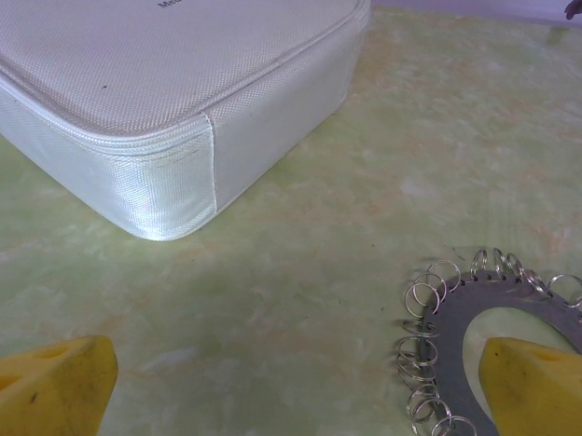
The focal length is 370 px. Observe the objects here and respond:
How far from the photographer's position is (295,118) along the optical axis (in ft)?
0.88

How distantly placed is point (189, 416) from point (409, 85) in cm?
35.9

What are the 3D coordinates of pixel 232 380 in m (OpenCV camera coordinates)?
(-0.032, 0.089, 0.201)

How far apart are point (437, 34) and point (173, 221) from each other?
416 mm

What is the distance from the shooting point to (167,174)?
192 millimetres

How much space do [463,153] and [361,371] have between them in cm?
22.6

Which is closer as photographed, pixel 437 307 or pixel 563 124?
pixel 437 307

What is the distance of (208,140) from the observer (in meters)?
0.19

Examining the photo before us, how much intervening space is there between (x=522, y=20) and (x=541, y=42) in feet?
0.25

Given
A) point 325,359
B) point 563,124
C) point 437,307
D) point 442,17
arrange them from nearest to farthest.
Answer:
point 325,359 → point 437,307 → point 563,124 → point 442,17

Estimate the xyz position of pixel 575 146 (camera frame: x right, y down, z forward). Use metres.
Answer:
(0.287, -0.072, 0.365)

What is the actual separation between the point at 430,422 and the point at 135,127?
22.0cm

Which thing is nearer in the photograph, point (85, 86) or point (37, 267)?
point (85, 86)

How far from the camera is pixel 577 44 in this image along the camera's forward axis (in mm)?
496

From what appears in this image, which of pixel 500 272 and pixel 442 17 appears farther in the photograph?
pixel 442 17

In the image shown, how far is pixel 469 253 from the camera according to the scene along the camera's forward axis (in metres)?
0.27

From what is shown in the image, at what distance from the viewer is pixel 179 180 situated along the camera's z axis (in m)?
0.20

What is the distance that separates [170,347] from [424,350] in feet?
0.50

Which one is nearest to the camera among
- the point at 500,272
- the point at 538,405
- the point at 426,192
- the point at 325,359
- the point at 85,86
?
the point at 538,405

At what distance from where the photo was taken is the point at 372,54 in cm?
40.7

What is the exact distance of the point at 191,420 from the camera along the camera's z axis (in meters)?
0.19

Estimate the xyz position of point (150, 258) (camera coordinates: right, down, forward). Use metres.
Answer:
(-0.090, 0.026, 0.234)

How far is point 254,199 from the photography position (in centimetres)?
27.1
